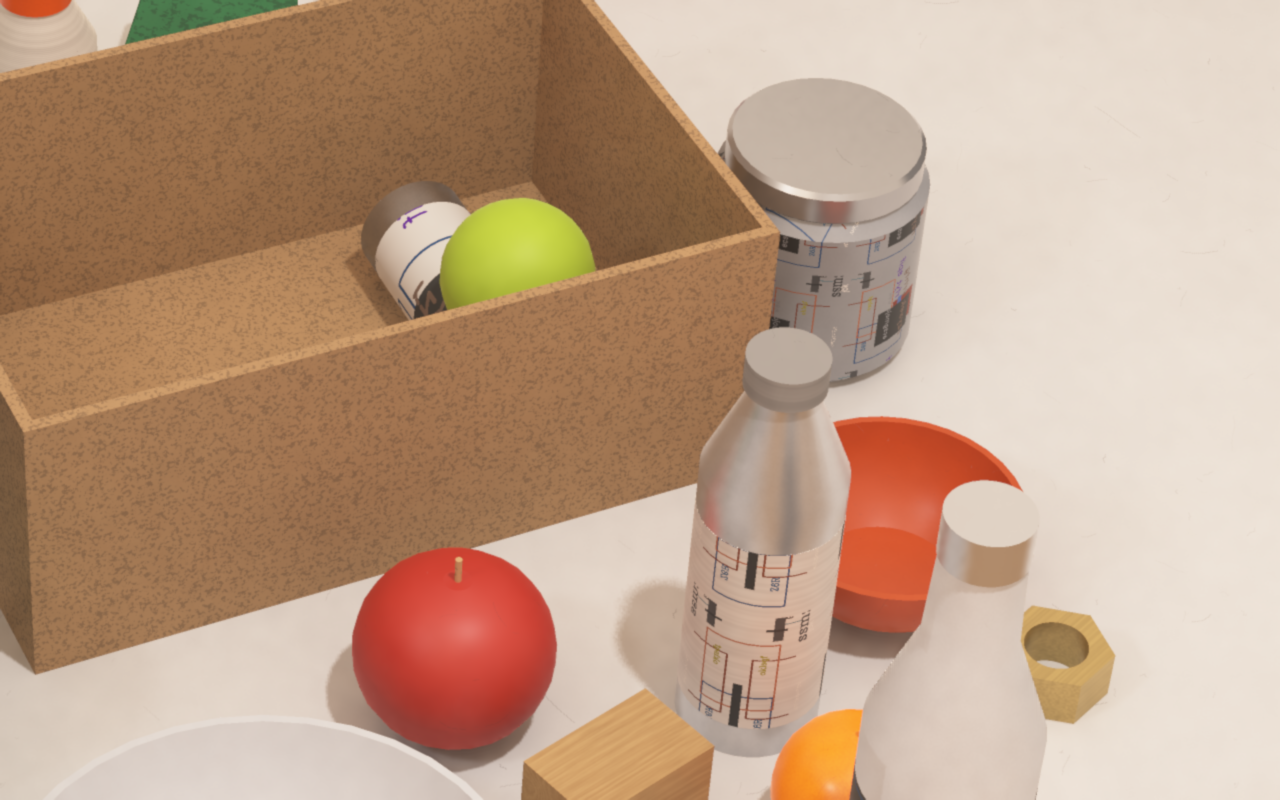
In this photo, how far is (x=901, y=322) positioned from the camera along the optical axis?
1599mm

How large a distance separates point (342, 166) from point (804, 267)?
207 millimetres

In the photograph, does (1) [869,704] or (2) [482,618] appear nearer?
(1) [869,704]

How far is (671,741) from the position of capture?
4.530 ft

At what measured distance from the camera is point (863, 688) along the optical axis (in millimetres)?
1471

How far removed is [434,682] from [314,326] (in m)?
0.257

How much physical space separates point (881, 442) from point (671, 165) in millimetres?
137

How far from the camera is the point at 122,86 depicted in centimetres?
154.8

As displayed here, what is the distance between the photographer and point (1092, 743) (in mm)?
1457

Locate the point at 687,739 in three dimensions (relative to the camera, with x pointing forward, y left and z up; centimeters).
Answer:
(138.2, -1.7, -12.0)

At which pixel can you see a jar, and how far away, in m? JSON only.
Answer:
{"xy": [837, 210], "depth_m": 1.538}

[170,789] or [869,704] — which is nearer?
[869,704]

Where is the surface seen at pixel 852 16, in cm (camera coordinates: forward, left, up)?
(179.6, -9.7, 17.5)

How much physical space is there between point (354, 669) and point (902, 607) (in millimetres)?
204

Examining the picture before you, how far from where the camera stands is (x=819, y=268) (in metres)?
1.553

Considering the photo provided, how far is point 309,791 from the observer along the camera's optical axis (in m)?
1.370

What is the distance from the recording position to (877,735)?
4.114ft

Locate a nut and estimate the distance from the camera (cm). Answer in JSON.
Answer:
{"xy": [1072, 651], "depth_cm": 148.0}

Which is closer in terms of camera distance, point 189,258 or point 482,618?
point 482,618
